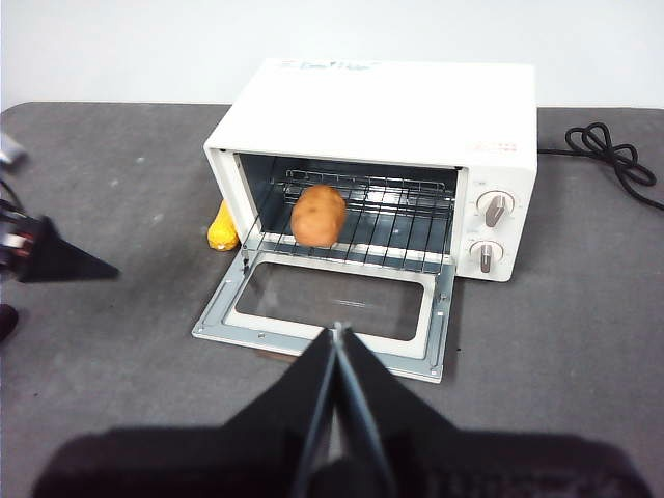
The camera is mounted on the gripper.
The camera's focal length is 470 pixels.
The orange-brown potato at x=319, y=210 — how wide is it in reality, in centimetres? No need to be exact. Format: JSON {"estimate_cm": 6}
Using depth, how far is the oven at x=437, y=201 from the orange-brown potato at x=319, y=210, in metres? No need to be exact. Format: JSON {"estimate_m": 0.21}
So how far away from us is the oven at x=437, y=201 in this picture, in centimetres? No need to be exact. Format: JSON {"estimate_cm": 66}
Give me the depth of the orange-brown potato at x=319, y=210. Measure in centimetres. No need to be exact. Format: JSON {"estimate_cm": 54}
